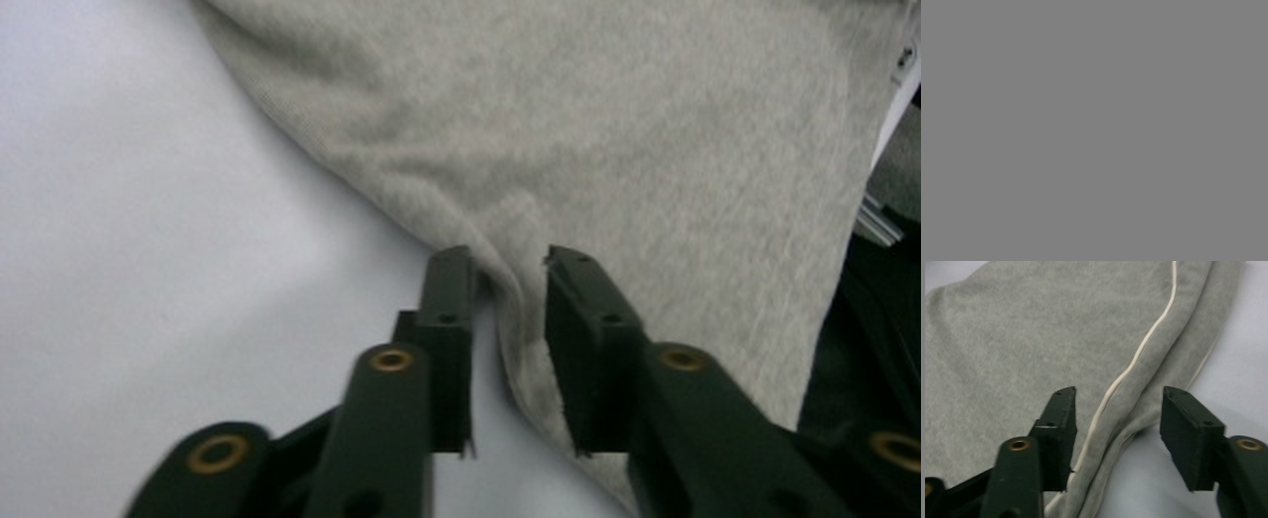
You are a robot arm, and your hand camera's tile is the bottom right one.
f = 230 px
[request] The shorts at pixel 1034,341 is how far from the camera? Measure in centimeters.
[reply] 18.1 cm
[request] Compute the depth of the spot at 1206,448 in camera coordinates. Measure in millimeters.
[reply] 70 mm
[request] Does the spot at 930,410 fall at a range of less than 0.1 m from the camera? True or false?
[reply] False
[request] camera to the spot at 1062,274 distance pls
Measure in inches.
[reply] 8.2 in
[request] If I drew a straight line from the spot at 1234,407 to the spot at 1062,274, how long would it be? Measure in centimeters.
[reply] 17.6 cm
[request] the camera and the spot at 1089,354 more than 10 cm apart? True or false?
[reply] True
